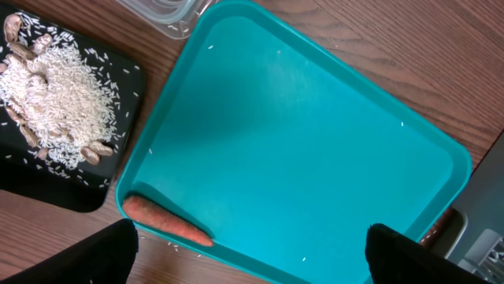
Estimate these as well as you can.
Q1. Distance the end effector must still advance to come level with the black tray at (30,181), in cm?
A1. 18

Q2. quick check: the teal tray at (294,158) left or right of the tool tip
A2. right

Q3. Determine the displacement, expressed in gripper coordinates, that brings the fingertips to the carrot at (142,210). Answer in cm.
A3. left: 13; down: 14; forward: 17

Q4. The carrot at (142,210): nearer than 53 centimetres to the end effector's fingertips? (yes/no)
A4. yes

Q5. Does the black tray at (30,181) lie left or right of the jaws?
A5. left

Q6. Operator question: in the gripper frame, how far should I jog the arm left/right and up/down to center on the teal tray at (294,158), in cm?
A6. right: 6; down: 9

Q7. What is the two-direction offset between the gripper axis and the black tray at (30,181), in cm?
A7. left: 26; down: 10

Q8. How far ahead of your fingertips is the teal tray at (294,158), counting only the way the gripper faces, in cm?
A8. 22

